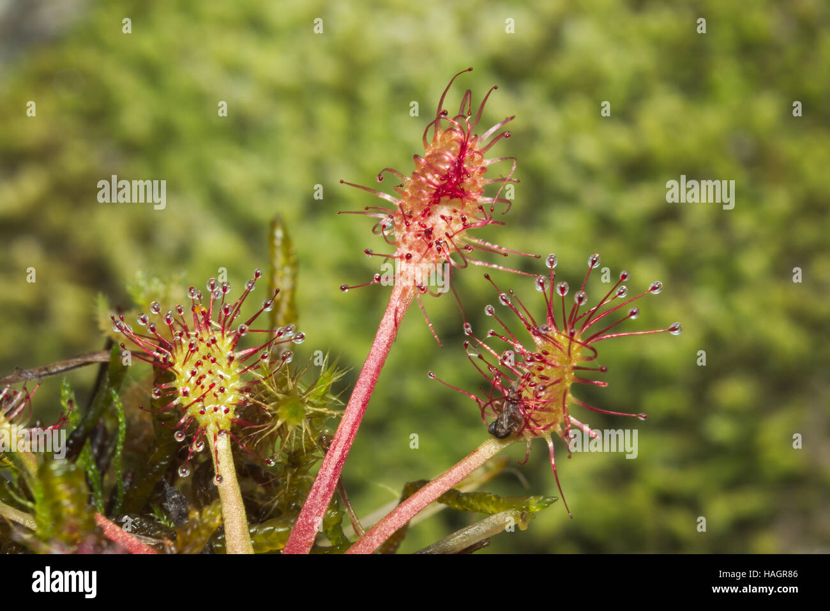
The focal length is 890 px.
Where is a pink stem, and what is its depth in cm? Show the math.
Pixel: (349, 424)
Edge pixels: (295, 551), (407, 287)
Span in the image = sqrt((407 - 295)^2 + (551 - 287)^2) = 287 px
Physical span: about 2.1 cm
Depth = focal length * physical span / span in the image = 890 * 2.1 / 287 = 6.5 cm
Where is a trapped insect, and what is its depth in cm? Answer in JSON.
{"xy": [509, 415], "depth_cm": 6.4}
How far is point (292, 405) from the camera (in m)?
0.08
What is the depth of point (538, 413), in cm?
6.3
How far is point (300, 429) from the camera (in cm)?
7.9
